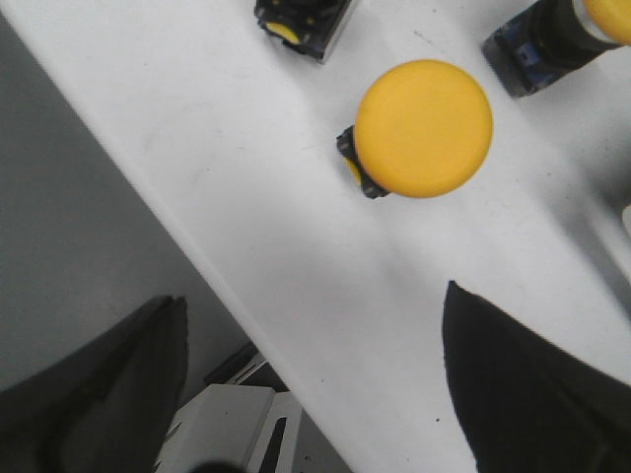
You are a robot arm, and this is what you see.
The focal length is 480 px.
The yellow button at 424,123, left of the hand or right of it?
Answer:
right
In the wrist camera image, does the gripper need to move up or down to point straight at the yellow button at 424,123?
Answer:
up
I want to know how far the yellow button at 424,123 is from the camera. [cm] Roughly is fine.
Answer:
approx. 13 centimetres
